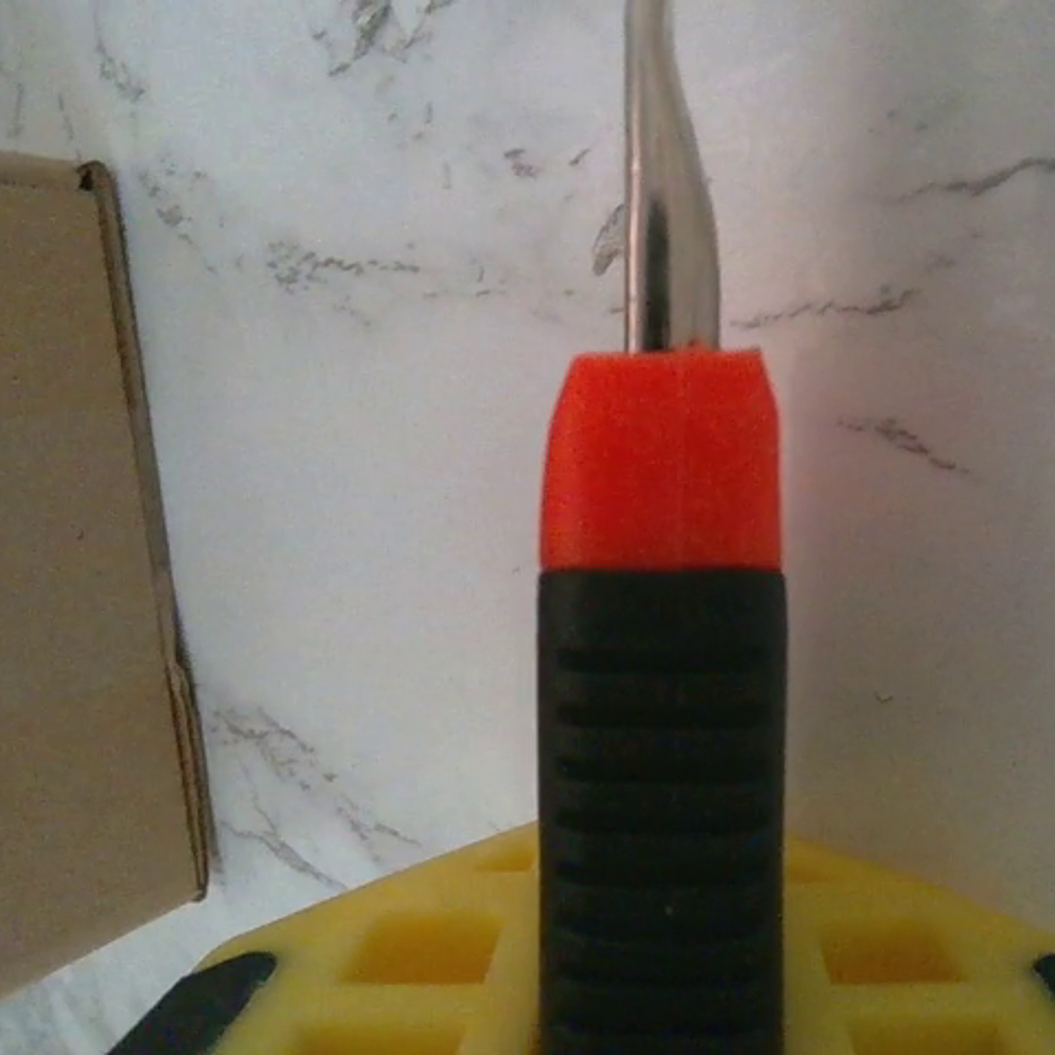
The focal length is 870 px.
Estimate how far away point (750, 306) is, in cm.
7.9
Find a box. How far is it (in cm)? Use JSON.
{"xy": [80, 814], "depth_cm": 14.7}
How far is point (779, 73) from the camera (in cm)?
7.3
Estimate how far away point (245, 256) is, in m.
0.122
